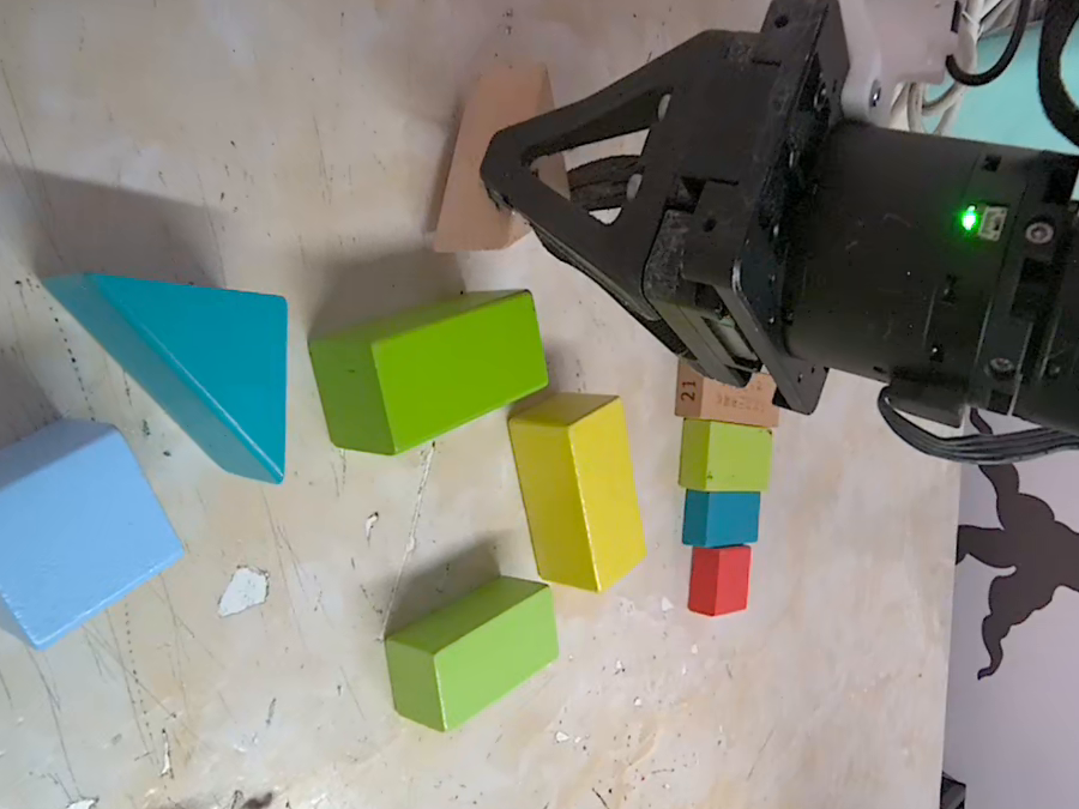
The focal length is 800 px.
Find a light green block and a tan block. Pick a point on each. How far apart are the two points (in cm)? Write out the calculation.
Light green block: at (482, 645), depth: about 24.6 cm
Tan block: at (458, 235), depth: about 24.9 cm
Offset across the image: about 11.9 cm
Depth offset = 24.9 - 24.6 = 0.3 cm
Distance = sqrt(offset across the image^2 + depth offset^2) = sqrt(11.9^2 + 0.3^2) = 11.9 cm
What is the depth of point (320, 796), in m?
0.232
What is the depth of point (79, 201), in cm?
17.7
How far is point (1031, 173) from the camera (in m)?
0.172
